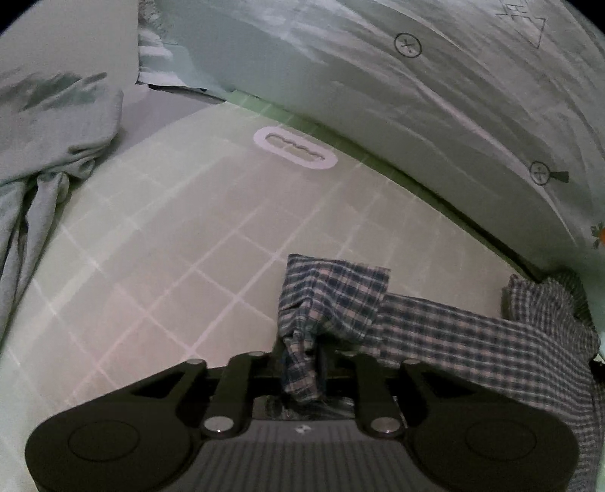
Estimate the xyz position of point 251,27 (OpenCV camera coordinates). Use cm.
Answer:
(-6.0, -26.7, 23.4)

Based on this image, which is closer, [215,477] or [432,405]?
[215,477]

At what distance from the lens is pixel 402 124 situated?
254mm

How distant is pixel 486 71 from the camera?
0.18m

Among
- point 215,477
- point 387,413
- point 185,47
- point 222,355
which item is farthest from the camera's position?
point 185,47

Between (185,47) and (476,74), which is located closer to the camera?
(476,74)

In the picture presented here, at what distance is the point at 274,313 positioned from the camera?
197 millimetres

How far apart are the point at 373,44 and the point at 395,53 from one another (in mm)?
23

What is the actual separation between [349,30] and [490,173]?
209mm

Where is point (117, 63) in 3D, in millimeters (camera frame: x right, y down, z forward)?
(-294, -314, 284)

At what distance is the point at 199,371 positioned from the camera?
84mm

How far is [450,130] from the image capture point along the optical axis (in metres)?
0.24

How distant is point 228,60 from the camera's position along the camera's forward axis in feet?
0.90

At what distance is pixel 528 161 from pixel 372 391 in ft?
0.98

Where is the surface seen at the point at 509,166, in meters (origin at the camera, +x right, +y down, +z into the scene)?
(0.221, -0.102, 0.228)

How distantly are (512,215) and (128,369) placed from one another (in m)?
0.39

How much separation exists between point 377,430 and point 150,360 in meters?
0.15

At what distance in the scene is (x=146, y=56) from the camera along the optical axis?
0.30 metres

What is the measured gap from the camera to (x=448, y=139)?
0.24 meters

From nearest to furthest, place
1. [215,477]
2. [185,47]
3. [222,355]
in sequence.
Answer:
[215,477] → [222,355] → [185,47]

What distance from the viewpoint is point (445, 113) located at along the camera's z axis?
227 mm

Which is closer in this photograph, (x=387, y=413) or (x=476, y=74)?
(x=387, y=413)

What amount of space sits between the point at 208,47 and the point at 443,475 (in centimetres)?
41.8
